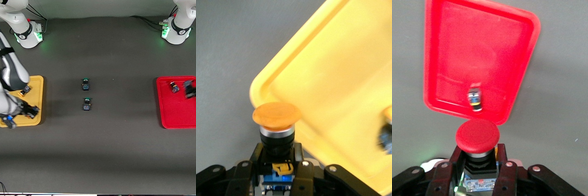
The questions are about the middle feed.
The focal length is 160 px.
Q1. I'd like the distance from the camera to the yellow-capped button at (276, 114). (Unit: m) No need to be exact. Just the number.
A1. 0.13

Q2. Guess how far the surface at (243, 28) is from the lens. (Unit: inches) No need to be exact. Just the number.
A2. 9

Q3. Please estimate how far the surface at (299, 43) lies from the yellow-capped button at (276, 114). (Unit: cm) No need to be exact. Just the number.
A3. 12

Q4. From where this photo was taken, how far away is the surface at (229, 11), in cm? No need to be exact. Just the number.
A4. 22

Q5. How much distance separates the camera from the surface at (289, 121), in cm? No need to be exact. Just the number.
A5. 12

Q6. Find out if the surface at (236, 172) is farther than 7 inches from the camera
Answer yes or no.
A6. No

